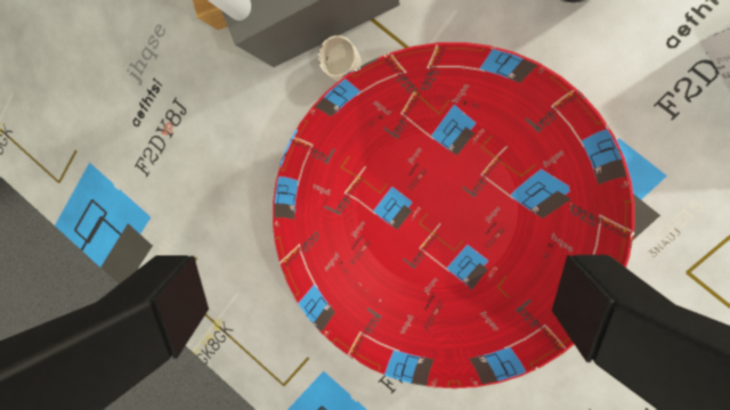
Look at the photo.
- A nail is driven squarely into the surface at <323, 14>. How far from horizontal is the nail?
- 0 degrees.
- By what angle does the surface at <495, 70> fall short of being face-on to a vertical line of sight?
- 64 degrees.
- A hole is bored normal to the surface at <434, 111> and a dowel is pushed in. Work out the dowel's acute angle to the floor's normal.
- 45 degrees.
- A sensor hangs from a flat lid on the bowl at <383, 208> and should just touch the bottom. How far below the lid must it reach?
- 2.8 in.
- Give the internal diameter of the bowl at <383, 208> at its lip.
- 9.6 in.
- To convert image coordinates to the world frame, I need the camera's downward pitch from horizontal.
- 76 degrees.
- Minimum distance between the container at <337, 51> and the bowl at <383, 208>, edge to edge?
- 1.5 in.
